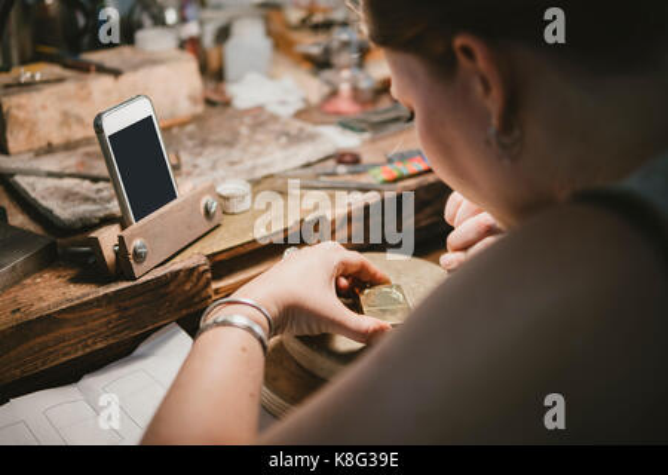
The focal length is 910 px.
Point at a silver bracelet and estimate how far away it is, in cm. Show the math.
Location: (238, 302)
Opposite edges: (208, 306), (272, 318)
Size in pixels = √((272 − 208)² + (318 − 306)²) = 65 px
Actual size ≈ 5.5 cm
Distance = focal length × actual size / size in pixels = 910 × 5.5 / 65 = 77.0 cm
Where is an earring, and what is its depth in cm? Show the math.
Location: (505, 141)
Opposite edges: (489, 128), (518, 152)
Size in pixels = √((518 − 489)² + (152 − 128)²) = 38 px
Actual size ≈ 2.7 cm
Distance = focal length × actual size / size in pixels = 910 × 2.7 / 38 = 64.7 cm
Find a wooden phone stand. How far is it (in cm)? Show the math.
Location: (156, 233)
Opposite edges: (97, 263), (217, 204)
Size in pixels = √((217 − 97)² + (263 − 204)²) = 134 px
Actual size ≈ 13.1 cm
Distance = focal length × actual size / size in pixels = 910 × 13.1 / 134 = 89.0 cm
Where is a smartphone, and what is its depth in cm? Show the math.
Location: (135, 158)
Opposite edges: (123, 103), (149, 214)
Size in pixels = √((149 − 123)² + (214 − 103)²) = 114 px
Actual size ≈ 11.3 cm
Distance = focal length × actual size / size in pixels = 910 × 11.3 / 114 = 90.2 cm
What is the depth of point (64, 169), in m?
1.057
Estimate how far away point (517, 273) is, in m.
0.572
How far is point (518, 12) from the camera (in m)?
0.607
